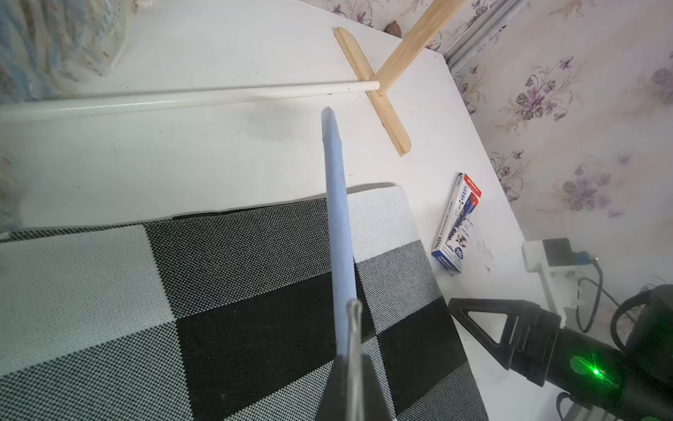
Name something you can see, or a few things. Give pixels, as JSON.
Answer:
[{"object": "light blue hanger", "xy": [337, 205]}]

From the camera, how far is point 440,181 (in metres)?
0.463

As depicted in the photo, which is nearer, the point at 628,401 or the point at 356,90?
the point at 628,401

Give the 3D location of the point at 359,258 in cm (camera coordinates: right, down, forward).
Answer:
(2.7, 5.1, 31.3)

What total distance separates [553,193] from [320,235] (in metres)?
0.573

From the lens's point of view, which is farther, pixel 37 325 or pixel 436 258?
pixel 436 258

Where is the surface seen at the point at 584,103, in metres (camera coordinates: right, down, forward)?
(0.497, -0.200, 0.520)

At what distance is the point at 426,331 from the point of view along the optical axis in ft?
1.059

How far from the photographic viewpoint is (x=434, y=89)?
568 mm

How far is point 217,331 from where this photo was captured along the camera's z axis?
0.725 ft

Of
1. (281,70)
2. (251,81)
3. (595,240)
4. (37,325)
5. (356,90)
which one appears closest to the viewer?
(37,325)

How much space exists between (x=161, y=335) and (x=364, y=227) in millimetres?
213

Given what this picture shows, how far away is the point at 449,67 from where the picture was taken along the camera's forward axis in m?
0.716

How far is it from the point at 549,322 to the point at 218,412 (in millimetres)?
296

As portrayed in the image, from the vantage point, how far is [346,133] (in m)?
0.387

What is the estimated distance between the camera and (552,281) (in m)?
0.287

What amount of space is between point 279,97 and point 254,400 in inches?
11.67

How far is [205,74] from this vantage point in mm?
310
